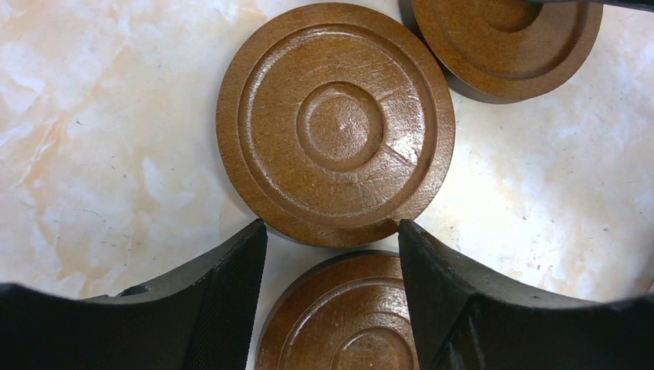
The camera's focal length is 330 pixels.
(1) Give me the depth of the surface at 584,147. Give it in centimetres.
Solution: roughly 18.6 cm
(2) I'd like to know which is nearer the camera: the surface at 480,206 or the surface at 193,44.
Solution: the surface at 193,44
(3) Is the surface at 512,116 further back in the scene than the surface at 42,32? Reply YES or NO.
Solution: YES
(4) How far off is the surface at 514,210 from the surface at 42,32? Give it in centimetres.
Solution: roughly 23.5 cm
